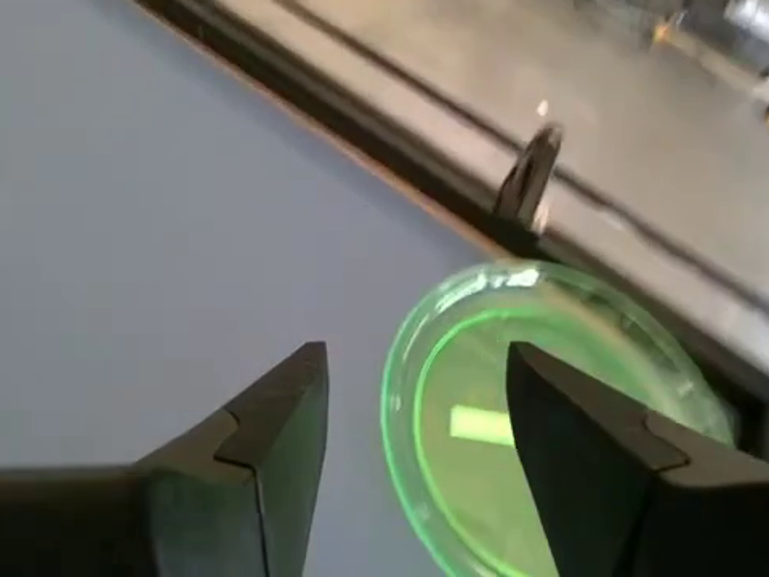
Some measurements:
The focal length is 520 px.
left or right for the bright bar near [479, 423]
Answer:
Looks like right.
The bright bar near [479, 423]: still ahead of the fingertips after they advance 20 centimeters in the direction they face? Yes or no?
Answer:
No.
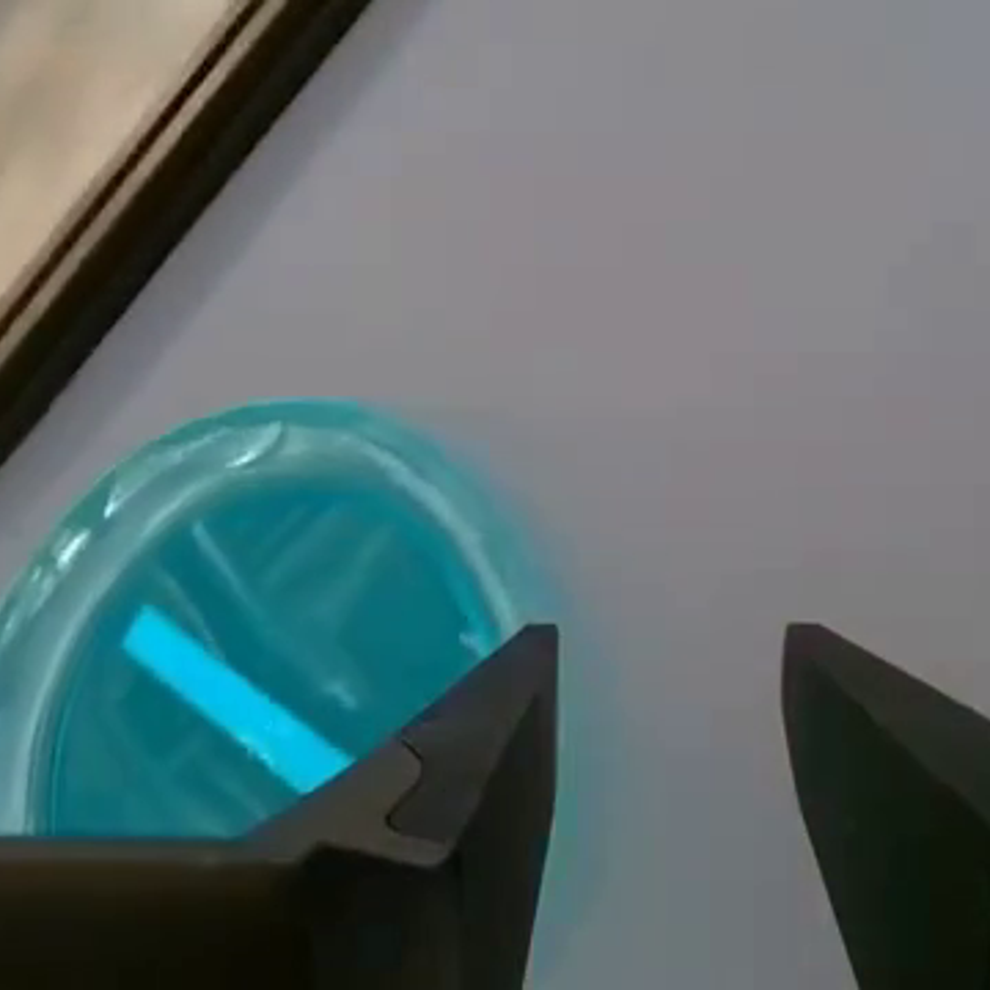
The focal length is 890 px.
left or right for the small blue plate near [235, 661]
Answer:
Looks like left.
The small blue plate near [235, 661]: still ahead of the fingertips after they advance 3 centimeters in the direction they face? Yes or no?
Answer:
Yes.
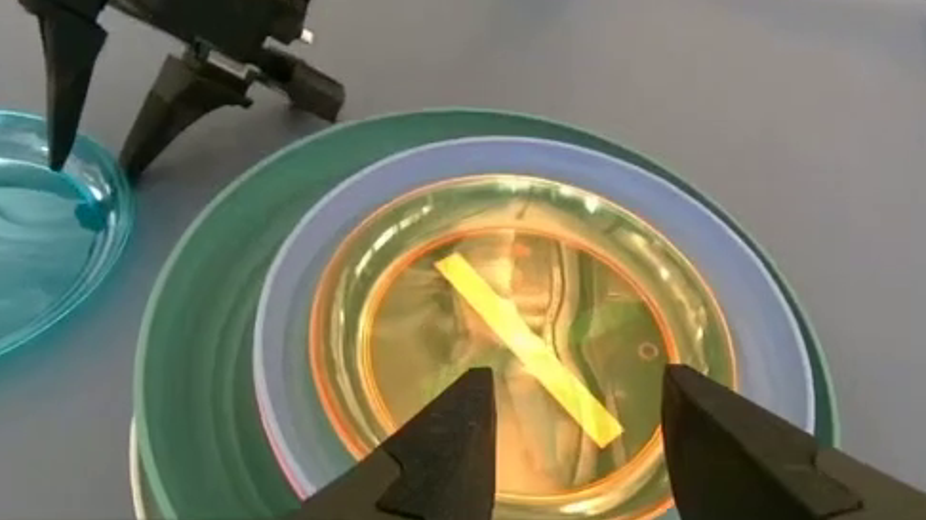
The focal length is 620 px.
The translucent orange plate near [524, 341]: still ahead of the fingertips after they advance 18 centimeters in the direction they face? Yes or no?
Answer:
No.
